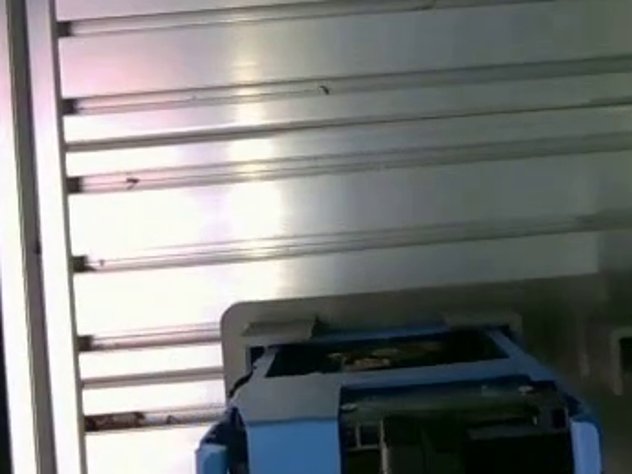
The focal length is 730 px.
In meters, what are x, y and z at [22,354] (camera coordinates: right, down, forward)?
(-0.145, 0.058, 0.379)

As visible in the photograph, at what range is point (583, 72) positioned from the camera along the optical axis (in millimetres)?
357

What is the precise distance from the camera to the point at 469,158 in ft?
1.191

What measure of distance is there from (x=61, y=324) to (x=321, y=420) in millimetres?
210

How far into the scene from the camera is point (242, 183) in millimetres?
370

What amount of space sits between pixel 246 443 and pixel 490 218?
0.636 ft

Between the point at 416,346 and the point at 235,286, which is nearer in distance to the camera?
the point at 416,346

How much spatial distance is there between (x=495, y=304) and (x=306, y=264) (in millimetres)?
96

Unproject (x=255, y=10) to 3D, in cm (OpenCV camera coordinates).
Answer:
(-3.1, -11.6, 36.6)

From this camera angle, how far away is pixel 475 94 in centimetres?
36.1

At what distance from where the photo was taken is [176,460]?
37.9cm

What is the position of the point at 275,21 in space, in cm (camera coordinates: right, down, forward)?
(-2.0, -11.0, 36.5)

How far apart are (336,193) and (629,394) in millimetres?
178

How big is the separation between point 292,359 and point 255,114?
0.129 m

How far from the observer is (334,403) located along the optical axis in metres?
0.226

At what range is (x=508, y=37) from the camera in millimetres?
358

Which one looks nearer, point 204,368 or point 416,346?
point 416,346

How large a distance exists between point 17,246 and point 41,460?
0.108 m

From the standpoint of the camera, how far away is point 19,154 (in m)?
0.374

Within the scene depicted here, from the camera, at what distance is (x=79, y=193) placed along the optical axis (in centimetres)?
37.6

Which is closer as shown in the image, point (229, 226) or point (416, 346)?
point (416, 346)
